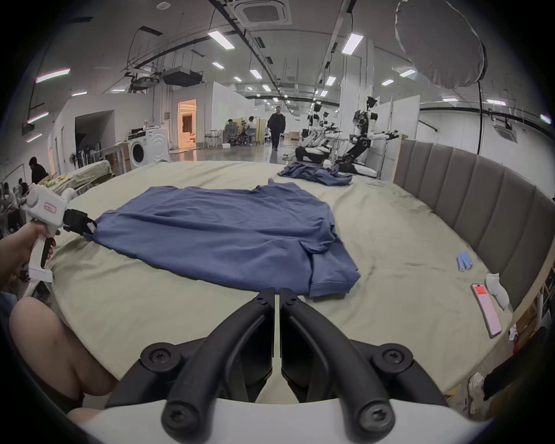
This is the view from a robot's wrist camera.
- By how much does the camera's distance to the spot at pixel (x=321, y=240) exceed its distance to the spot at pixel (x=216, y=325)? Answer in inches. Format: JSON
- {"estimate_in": 5.8}
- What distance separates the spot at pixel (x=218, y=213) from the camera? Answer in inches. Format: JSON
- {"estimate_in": 15.6}
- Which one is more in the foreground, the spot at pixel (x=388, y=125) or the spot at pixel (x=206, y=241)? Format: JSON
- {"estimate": "spot at pixel (x=206, y=241)"}
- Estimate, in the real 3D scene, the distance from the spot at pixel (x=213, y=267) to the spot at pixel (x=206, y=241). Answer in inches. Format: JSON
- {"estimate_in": 2.9}
